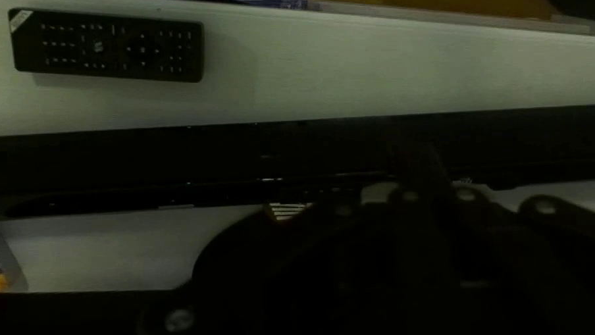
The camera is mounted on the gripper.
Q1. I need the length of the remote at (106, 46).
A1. Approximately 16.5 cm.

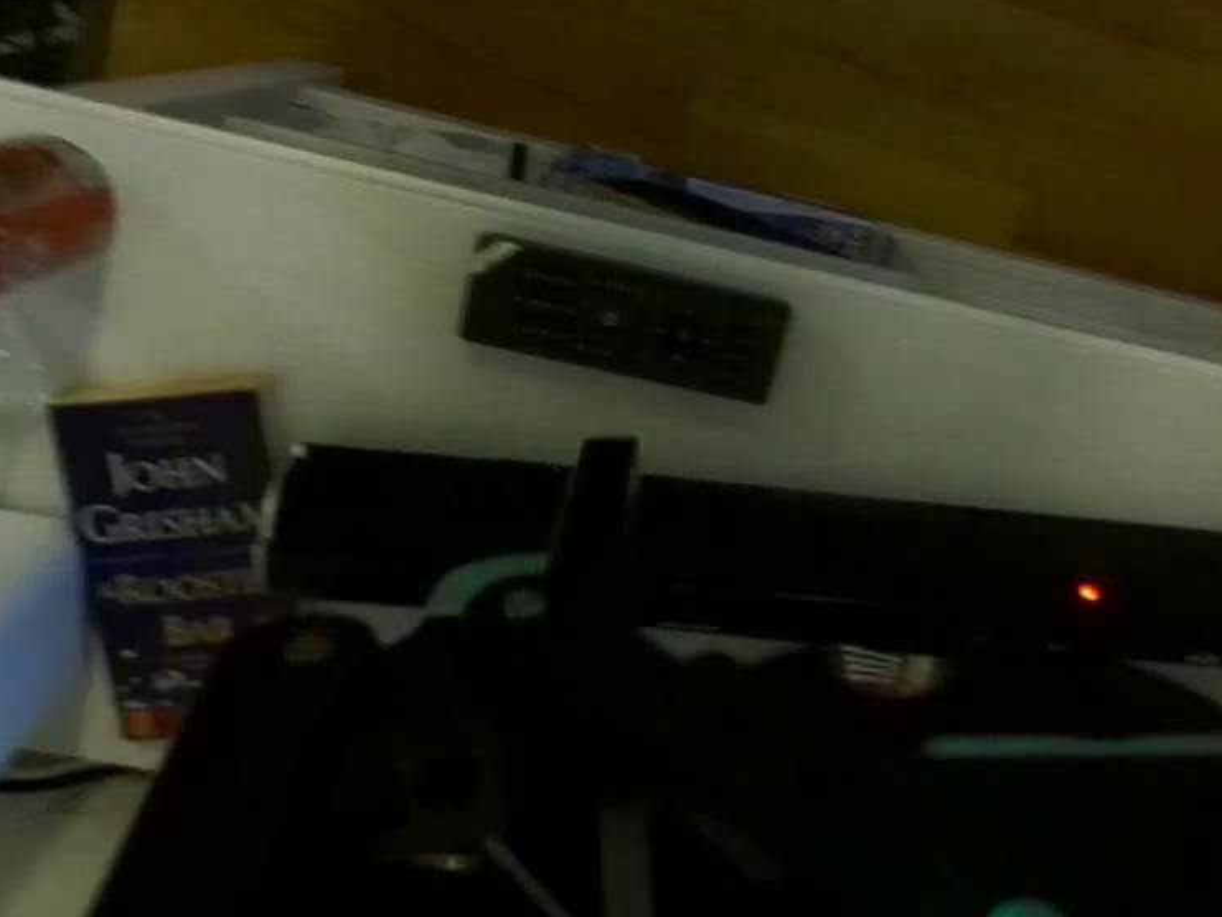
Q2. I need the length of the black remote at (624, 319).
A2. Approximately 16.1 cm.

